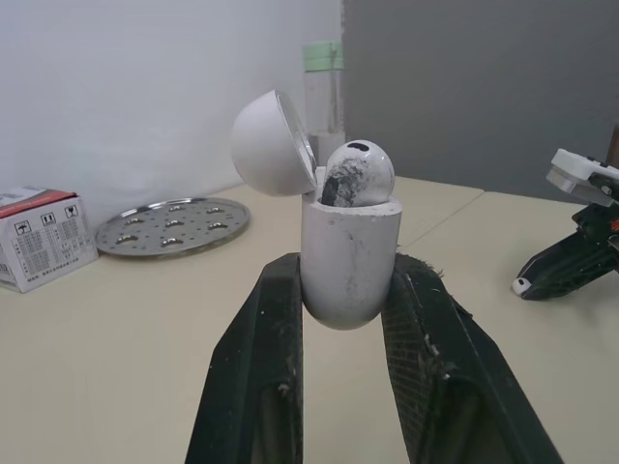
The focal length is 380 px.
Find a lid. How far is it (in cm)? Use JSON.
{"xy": [272, 154], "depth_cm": 7.4}
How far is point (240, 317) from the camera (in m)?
0.069
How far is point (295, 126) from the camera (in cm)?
7.8
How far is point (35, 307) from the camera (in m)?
0.369
